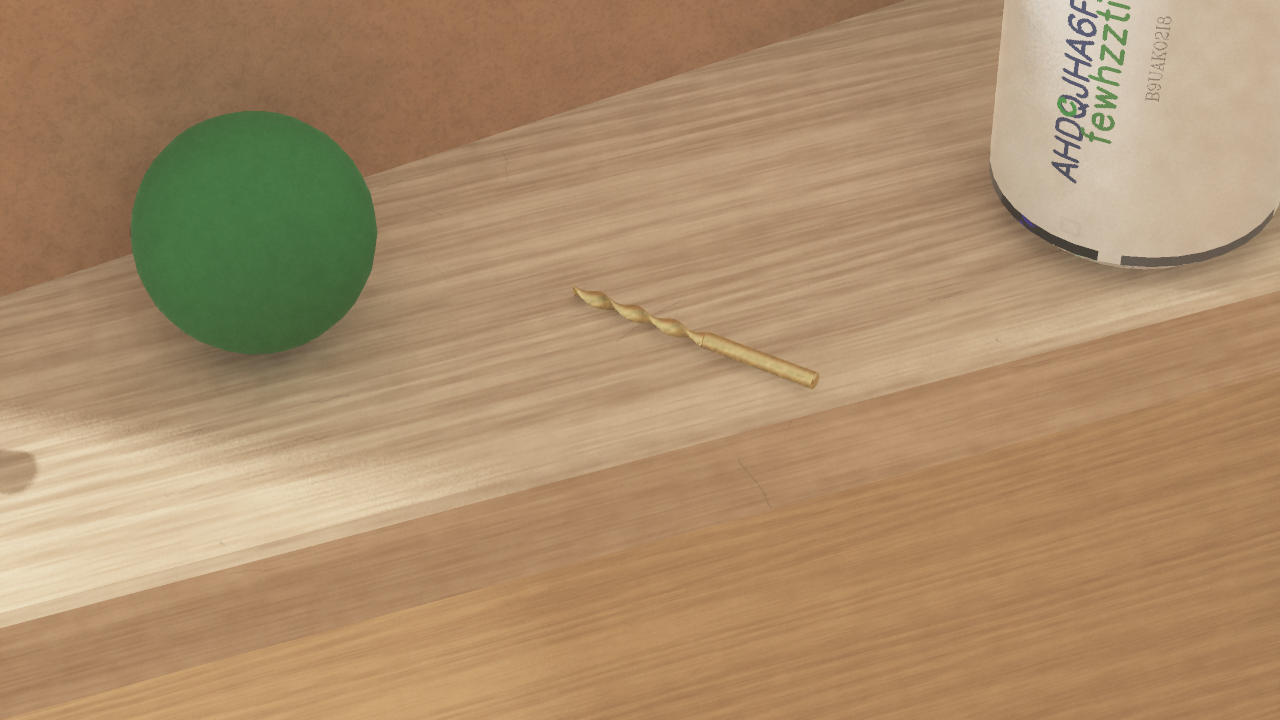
Give me the depth of the ball at x=253, y=232.
around 45.7 centimeters
Camera-to-spot at pixel x=802, y=510 range?
around 166.2 centimeters
Could you estimate how far the spot at pixel x=64, y=690 is from the camera?
around 45.9 centimeters
How far into the scene is the spot at pixel x=280, y=33, counting from the camera?
around 49.8 centimeters
